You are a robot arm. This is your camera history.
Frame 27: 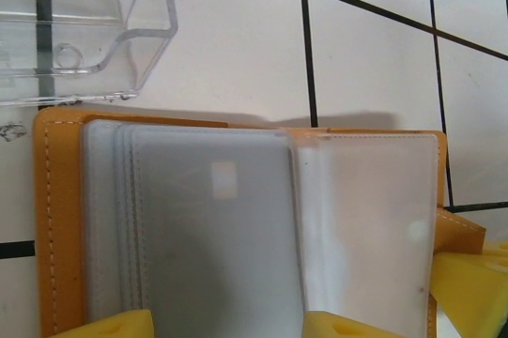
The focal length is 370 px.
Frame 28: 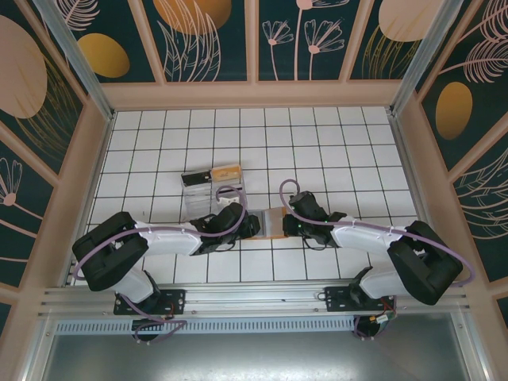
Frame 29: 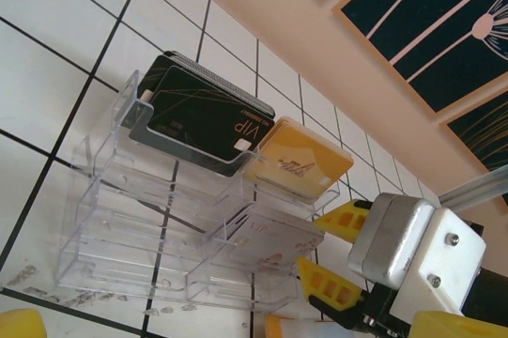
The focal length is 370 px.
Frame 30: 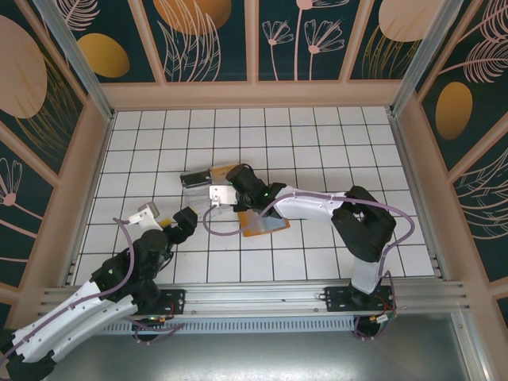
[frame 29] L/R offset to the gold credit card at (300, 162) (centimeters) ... 5.7 right
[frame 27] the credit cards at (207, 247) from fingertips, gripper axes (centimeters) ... 0.6 left, 1.2 up, 1.9 forward
